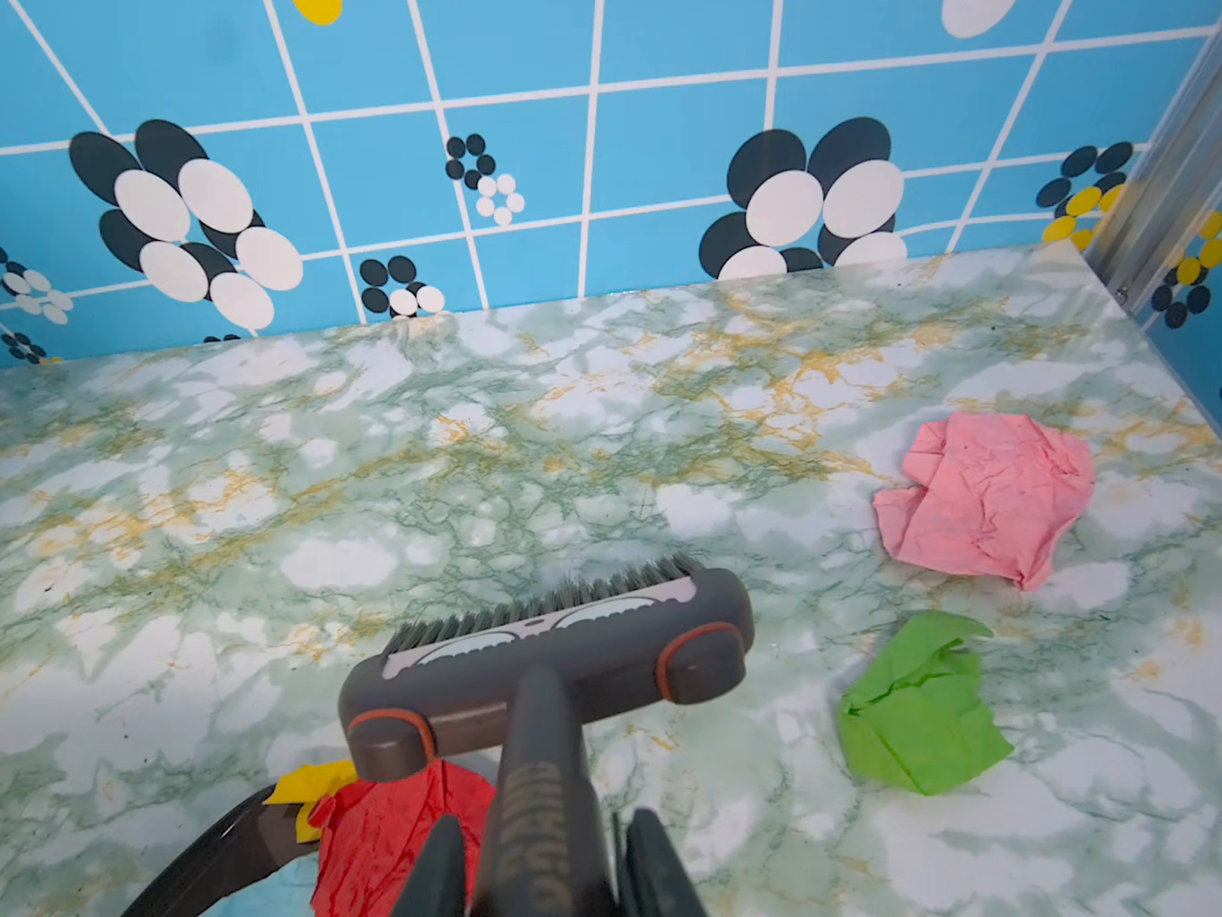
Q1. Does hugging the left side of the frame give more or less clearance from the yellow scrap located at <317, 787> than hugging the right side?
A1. Less

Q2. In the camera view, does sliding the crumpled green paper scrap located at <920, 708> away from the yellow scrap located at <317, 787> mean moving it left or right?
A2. Right

